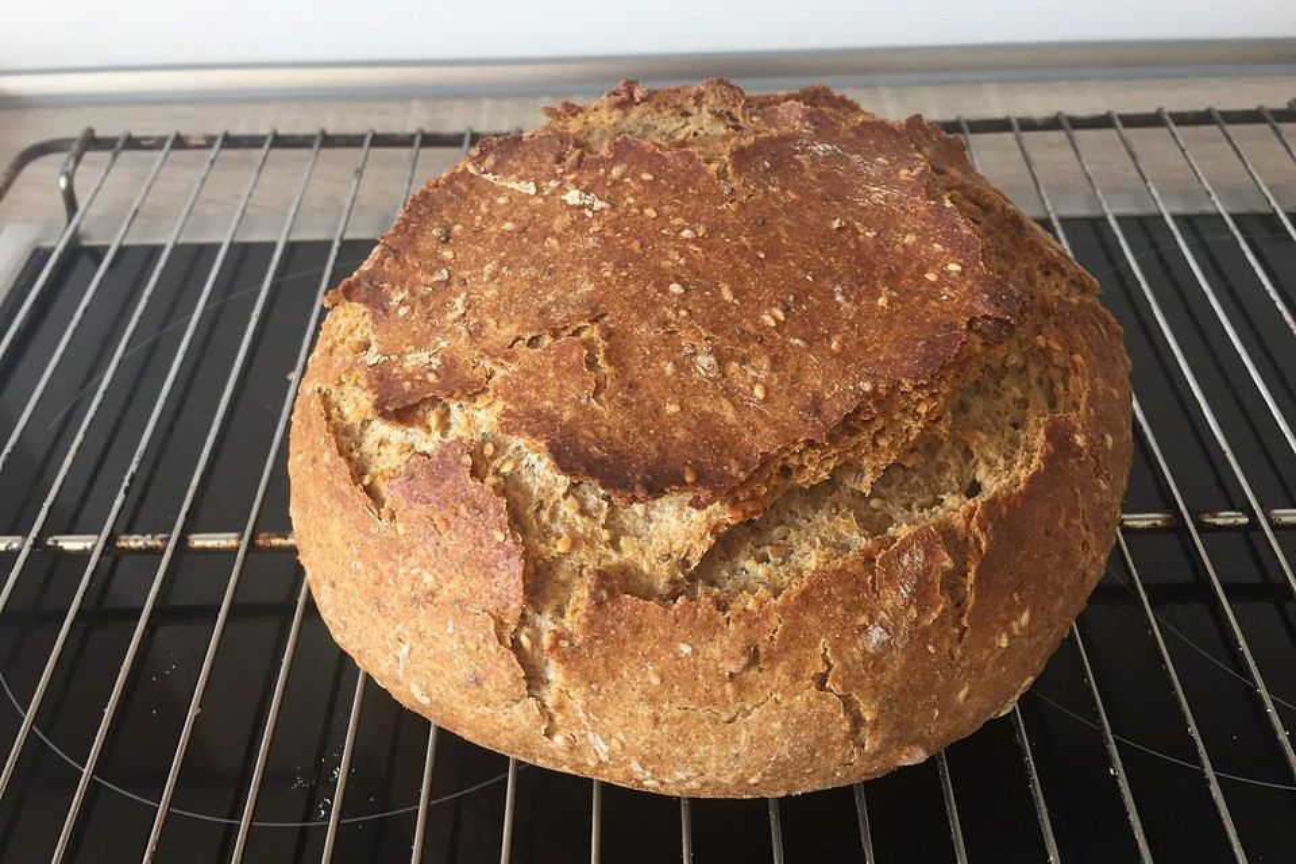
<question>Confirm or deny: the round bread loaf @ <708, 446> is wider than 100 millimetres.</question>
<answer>Yes</answer>
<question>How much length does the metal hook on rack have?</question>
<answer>Roughly 35 millimetres at its longest.</answer>
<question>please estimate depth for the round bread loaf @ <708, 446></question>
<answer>The depth is 434 millimetres.</answer>
